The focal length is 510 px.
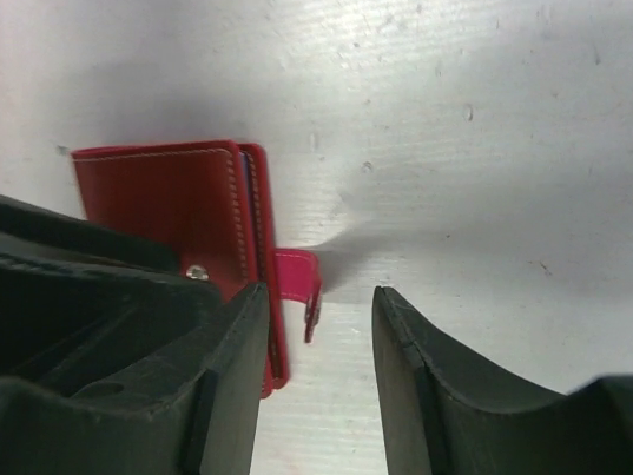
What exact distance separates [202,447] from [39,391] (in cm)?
3.8

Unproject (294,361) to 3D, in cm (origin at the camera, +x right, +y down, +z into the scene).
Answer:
(-0.9, 5.2, 21.7)

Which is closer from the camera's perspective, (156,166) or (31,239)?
(31,239)

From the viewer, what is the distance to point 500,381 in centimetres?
7.7

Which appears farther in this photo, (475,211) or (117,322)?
(475,211)

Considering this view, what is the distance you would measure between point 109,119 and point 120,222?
1.63 inches

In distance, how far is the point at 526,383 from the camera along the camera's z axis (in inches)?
3.10

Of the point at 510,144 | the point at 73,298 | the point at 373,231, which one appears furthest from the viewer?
the point at 373,231

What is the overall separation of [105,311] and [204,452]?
86 millimetres

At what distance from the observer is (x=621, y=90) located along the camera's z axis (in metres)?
0.146

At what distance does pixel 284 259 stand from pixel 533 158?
96 mm

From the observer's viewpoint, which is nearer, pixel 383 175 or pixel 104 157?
pixel 383 175

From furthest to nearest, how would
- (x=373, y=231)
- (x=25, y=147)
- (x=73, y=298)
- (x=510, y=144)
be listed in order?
(x=25, y=147), (x=373, y=231), (x=510, y=144), (x=73, y=298)

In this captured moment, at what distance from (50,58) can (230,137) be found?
0.273 ft

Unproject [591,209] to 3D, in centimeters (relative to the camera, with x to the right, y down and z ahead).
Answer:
(8.7, -0.9, 16.0)

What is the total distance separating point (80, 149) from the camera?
8.44 inches

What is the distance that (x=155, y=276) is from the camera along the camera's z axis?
156 mm

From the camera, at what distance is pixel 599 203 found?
159 millimetres

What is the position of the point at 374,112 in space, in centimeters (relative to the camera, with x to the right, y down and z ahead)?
(2.0, -4.2, 17.1)

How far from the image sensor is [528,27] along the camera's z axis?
0.487 ft

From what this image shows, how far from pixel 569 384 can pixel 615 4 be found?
0.413ft

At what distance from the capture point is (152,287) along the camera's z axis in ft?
0.506

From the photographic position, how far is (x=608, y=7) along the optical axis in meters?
0.140
